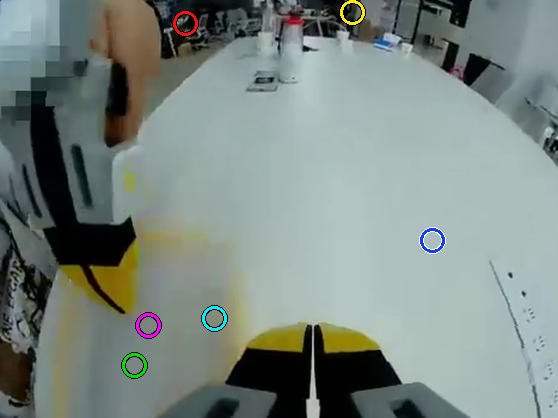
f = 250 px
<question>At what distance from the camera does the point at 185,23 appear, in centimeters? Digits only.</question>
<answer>382.4</answer>
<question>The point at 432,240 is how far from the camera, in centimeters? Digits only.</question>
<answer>25.6</answer>
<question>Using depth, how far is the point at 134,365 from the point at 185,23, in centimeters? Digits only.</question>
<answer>563.7</answer>
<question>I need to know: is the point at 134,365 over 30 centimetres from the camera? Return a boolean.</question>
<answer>false</answer>
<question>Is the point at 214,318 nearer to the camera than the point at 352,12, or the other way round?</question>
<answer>point at 214,318</answer>
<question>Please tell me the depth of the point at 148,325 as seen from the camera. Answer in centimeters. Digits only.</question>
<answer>19.4</answer>
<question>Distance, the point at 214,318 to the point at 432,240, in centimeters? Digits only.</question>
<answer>25.0</answer>
